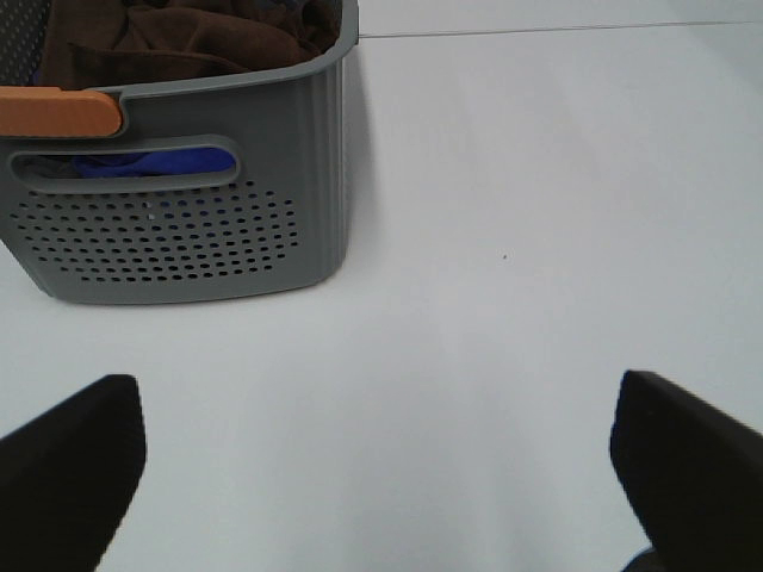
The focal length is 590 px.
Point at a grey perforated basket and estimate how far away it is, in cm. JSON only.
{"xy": [180, 225], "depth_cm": 37.1}
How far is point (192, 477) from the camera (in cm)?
35.8
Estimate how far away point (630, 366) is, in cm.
41.0
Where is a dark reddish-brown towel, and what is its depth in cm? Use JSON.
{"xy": [203, 36], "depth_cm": 47.9}
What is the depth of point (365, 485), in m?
0.355
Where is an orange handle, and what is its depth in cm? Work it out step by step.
Location: (60, 113)
Edge pixels: (61, 137), (62, 89)
Apparent span = sqrt((62 - 61)^2 + (137 - 89)^2) = 48 px
Real span ≈ 2.4 cm
Distance from the camera = focal length * real span / apparent span = 590 * 2.4 / 48 = 29.5 cm
